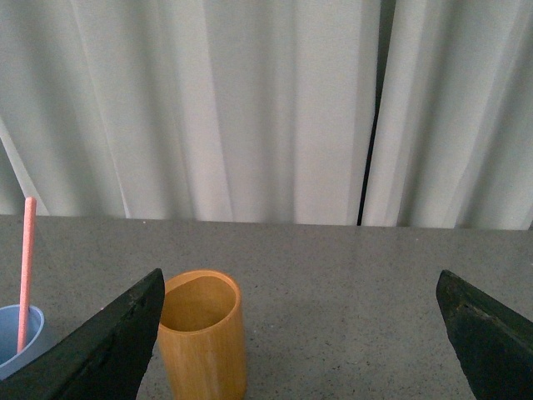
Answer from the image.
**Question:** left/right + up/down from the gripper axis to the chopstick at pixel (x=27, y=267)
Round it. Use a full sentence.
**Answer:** To line the gripper up with the chopstick at pixel (x=27, y=267) in its own frame, it should move 24 centimetres left and 14 centimetres down.

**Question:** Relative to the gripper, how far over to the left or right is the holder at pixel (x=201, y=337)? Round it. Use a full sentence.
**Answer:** To be in line with the holder at pixel (x=201, y=337), the fingertips should slide 6 centimetres left.

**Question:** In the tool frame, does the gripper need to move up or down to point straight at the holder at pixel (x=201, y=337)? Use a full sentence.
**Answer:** To aim directly at the holder at pixel (x=201, y=337), the end effector must shift, in its own frame, down.

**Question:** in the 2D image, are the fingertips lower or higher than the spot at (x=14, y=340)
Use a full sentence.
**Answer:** The fingertips are higher in the 2D image.

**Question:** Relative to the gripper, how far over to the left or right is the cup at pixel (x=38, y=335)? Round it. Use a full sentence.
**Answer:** To be in line with the cup at pixel (x=38, y=335), the fingertips should slide 22 centimetres left.

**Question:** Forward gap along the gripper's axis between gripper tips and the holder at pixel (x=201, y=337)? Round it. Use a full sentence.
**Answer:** To be level with the holder at pixel (x=201, y=337), the gripper must still advance 10 centimetres.

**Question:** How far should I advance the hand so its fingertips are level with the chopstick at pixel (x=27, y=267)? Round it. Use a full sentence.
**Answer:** The gripper's remaining advance to be level with the chopstick at pixel (x=27, y=267) is 16 centimetres.

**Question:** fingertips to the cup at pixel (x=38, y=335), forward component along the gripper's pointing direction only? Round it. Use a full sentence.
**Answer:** Along the tool axis, the cup at pixel (x=38, y=335) sits beyond the tool tip by 12 centimetres.

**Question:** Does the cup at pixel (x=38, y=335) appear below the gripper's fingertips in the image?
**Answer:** Yes.

